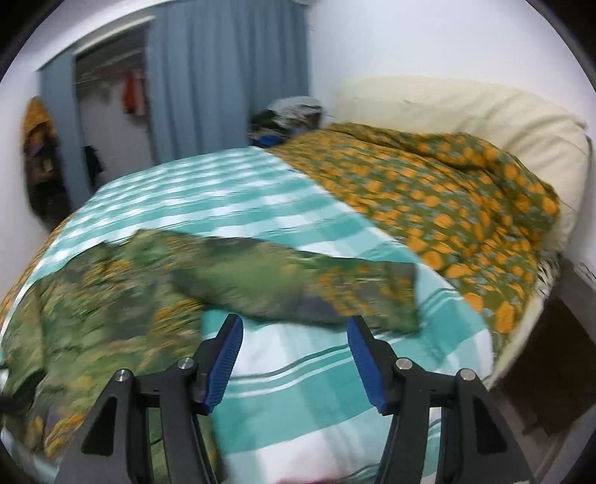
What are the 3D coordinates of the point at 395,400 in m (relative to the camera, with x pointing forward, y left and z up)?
(0.066, -0.036, -0.052)

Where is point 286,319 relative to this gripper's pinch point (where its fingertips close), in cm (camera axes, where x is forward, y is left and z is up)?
(19.1, 1.6, -5.3)

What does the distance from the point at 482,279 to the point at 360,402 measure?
332 millimetres

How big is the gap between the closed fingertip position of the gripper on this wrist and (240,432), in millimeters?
172

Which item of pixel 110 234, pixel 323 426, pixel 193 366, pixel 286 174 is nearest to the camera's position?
pixel 193 366

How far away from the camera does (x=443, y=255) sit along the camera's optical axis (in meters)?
0.40

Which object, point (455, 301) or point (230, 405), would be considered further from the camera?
point (455, 301)

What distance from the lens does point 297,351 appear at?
0.28 m

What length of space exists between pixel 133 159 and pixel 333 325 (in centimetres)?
336.1

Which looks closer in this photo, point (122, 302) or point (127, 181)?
point (122, 302)

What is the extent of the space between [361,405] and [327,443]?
0.06 meters

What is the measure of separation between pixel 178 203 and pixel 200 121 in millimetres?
1766

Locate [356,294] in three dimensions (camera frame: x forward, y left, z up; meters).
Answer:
(0.328, -0.088, -0.055)

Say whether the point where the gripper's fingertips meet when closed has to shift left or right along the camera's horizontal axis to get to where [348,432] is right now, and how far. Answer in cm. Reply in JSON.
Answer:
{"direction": "right", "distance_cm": 5.5}

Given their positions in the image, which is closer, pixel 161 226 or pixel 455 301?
pixel 455 301

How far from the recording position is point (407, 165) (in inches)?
25.60

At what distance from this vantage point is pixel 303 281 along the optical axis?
1.153 ft

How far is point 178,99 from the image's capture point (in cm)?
168.5

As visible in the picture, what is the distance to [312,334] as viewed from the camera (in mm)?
303

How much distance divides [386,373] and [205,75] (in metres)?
2.58

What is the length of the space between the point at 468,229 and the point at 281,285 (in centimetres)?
46.9

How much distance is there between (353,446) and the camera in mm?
177

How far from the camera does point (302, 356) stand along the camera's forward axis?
0.28m

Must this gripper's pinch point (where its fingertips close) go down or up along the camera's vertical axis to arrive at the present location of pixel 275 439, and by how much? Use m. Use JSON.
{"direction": "down", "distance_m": 0.154}

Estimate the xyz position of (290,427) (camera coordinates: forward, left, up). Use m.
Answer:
(0.197, 0.007, -0.183)

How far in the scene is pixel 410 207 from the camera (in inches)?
21.25

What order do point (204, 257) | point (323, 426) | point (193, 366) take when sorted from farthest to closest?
point (204, 257) > point (323, 426) > point (193, 366)
